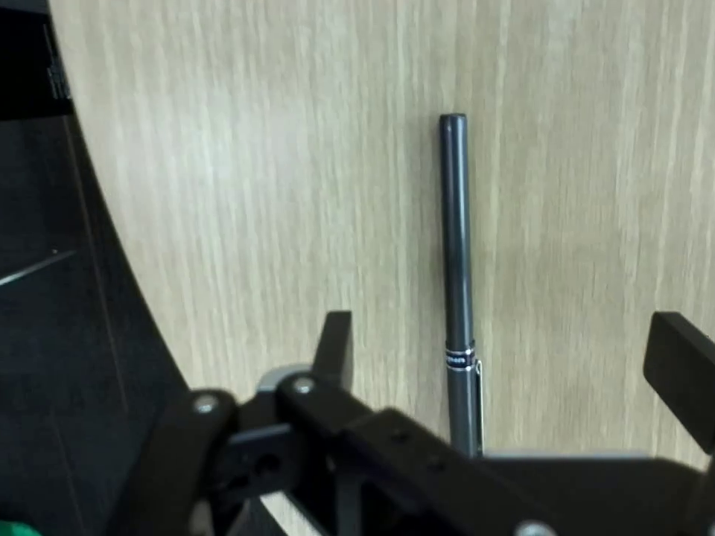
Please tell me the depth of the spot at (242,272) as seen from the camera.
8.3 inches
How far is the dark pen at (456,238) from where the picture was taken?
7.4 inches
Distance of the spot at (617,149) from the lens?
6.9 inches
